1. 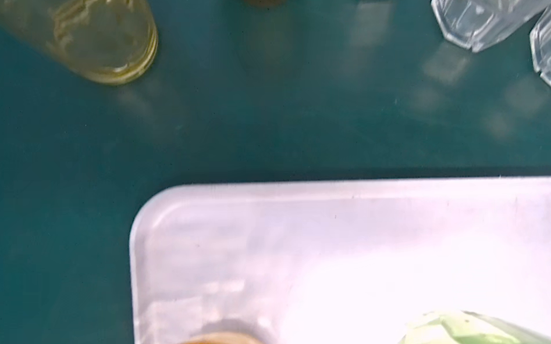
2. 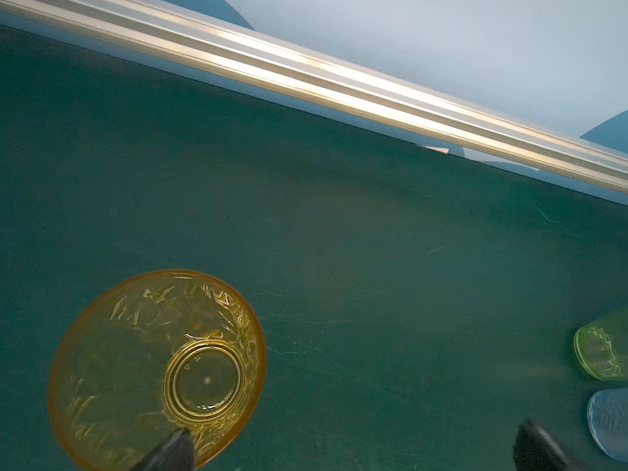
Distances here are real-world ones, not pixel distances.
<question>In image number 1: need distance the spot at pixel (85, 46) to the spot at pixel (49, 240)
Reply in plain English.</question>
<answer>I'd say 5 inches.</answer>
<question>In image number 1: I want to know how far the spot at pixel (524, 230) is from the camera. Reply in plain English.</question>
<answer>Roughly 10 inches.</answer>
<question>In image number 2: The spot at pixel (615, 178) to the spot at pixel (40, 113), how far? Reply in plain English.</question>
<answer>Around 24 inches.</answer>
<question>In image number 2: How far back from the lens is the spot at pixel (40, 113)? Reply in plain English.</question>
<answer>I'd say 13 inches.</answer>
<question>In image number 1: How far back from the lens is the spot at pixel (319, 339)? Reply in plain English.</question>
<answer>About 10 inches from the camera.</answer>
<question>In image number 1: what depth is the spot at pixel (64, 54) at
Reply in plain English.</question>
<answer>It's about 10 inches away.</answer>
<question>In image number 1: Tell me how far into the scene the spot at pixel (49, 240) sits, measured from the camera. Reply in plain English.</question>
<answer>Close to 11 inches.</answer>
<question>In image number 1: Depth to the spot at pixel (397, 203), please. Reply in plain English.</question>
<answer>Around 11 inches.</answer>
